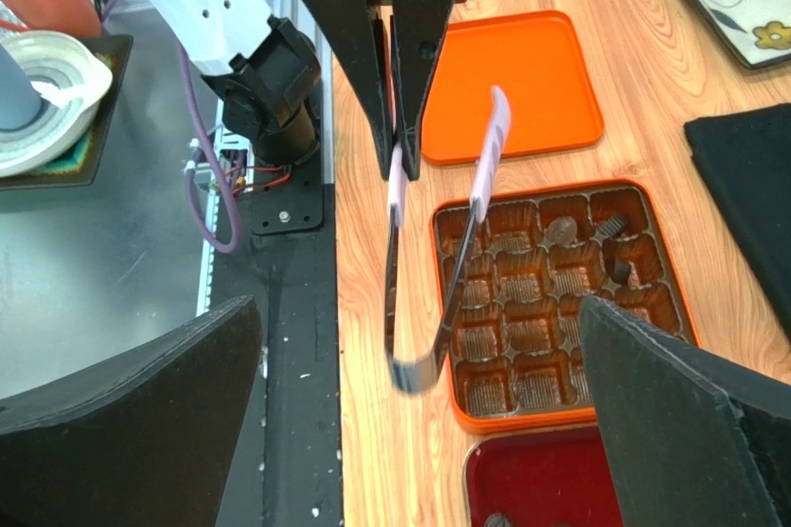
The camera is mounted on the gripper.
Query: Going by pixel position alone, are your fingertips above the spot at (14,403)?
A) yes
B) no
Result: A)
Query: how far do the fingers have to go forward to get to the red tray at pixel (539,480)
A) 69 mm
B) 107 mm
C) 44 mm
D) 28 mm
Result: C)
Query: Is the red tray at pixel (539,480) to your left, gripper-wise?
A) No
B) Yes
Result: A)
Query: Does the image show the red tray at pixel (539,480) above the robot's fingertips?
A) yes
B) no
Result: B)
